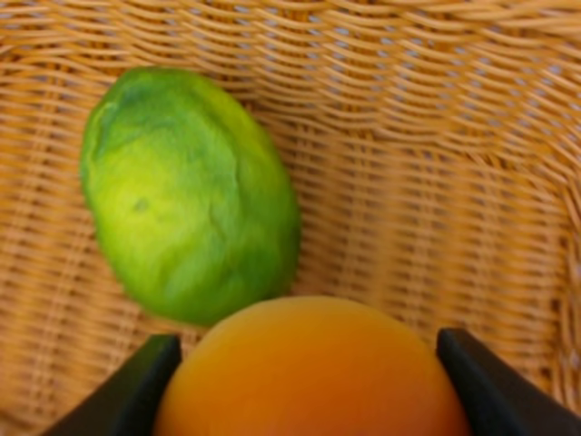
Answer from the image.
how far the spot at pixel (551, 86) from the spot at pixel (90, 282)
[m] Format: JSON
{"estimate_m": 0.190}
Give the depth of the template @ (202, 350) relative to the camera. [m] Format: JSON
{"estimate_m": null}
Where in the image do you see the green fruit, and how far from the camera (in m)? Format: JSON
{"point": [186, 194], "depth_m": 0.167}
